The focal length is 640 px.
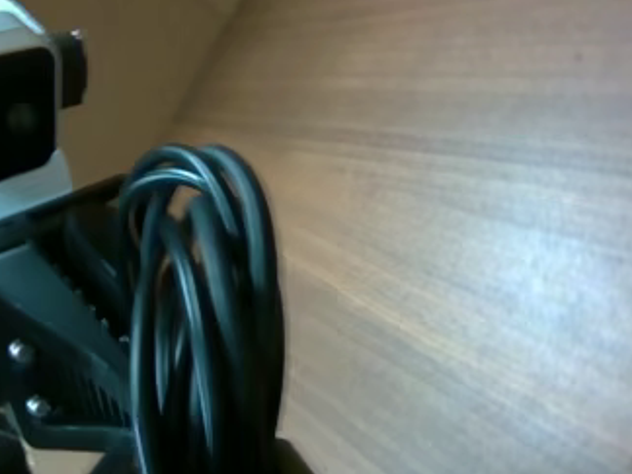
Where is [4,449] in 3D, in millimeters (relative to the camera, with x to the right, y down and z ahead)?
(-1191, 822, 2264)

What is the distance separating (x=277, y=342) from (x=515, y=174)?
1.312 feet

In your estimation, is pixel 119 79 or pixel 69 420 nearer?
pixel 69 420

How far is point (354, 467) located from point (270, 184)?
31.4 cm

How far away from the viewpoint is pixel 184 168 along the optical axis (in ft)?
0.34

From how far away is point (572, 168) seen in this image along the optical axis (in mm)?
430

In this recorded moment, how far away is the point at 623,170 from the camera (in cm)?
40.8

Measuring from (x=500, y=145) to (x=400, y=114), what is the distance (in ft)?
0.37

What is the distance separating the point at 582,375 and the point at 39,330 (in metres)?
0.31

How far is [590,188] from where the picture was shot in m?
0.42

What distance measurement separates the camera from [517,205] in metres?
0.45

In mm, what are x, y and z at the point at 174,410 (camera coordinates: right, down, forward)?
(-19, 23, 81)

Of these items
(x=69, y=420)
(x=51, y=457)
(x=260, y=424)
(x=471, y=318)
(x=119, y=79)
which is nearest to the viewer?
(x=260, y=424)

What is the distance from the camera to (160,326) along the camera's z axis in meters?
0.09

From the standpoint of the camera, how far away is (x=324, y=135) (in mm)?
632

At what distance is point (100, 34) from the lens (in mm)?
825

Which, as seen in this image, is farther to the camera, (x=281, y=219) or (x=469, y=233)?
(x=281, y=219)

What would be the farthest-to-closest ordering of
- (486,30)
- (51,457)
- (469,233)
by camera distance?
1. (51,457)
2. (486,30)
3. (469,233)

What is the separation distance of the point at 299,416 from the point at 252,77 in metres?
0.45

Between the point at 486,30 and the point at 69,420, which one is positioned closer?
the point at 69,420

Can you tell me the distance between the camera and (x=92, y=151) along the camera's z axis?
2.816 feet

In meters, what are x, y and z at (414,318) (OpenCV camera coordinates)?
(0.067, 0.058, 0.466)

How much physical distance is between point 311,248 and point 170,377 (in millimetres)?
494
